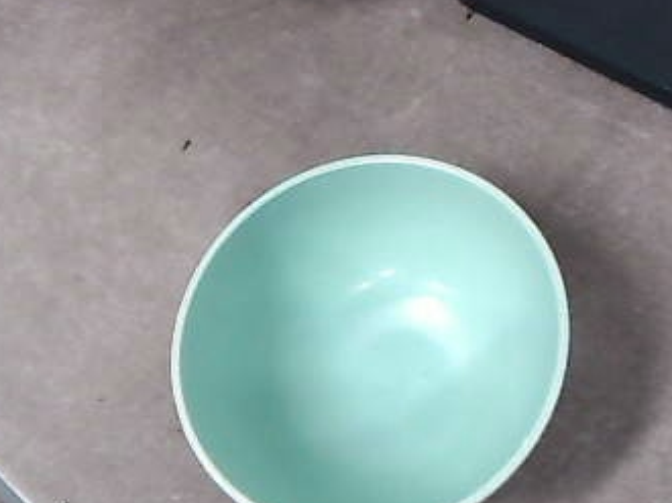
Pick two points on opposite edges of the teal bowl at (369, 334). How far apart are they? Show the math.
Actual span ≈ 12.1 cm
Edges: (174, 348), (567, 348)
Apparent span = 567 - 174 = 393 px
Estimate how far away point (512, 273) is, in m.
0.282
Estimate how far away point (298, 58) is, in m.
0.375
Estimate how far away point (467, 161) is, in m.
0.336
